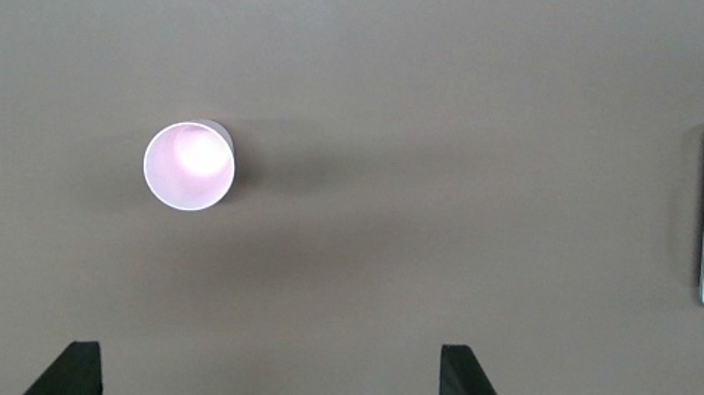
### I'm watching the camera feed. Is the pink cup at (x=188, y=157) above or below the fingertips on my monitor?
above

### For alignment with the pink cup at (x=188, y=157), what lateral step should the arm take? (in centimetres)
11 centimetres left

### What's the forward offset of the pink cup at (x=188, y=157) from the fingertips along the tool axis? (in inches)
approximately 15 inches

